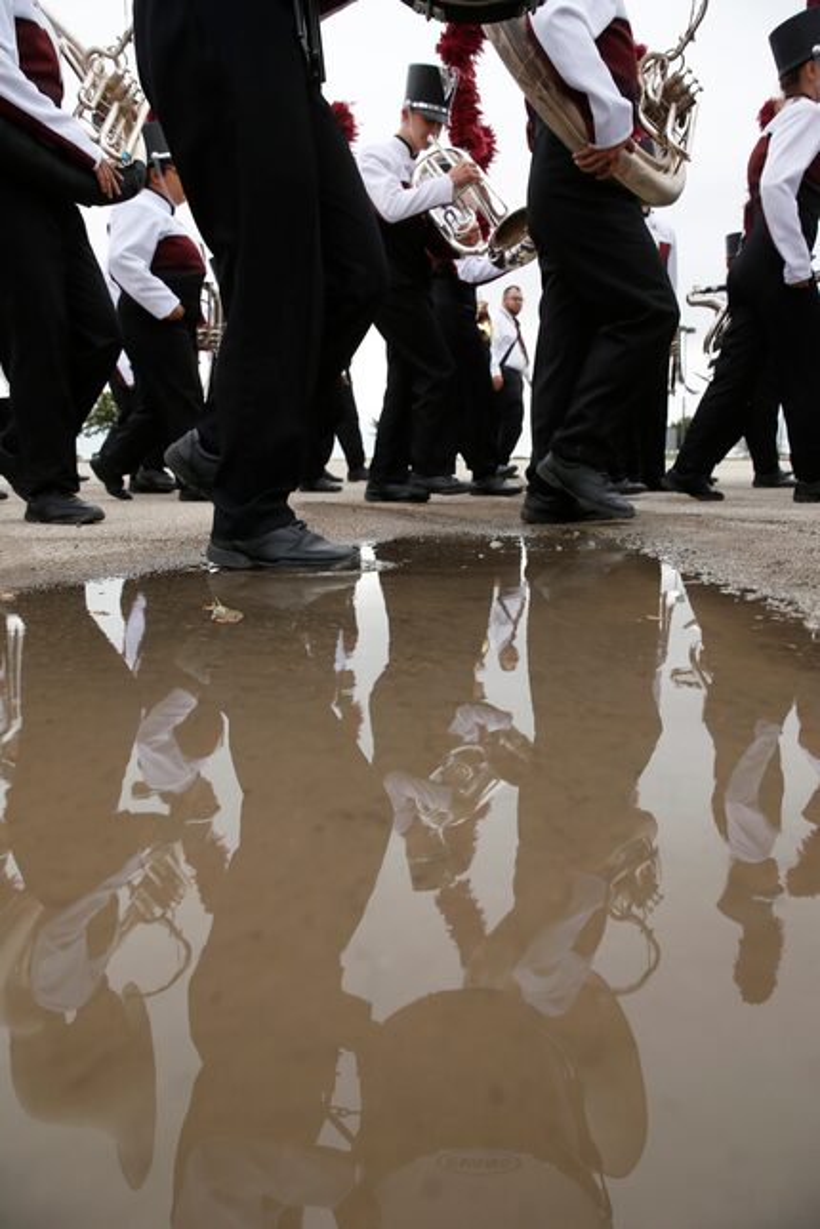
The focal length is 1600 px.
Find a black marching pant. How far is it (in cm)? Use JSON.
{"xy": [590, 307], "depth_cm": 441.4}
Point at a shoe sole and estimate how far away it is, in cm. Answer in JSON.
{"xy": [273, 566], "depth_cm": 344.4}
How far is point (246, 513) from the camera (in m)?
3.461
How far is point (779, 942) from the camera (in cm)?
221.4
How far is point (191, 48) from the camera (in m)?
3.316
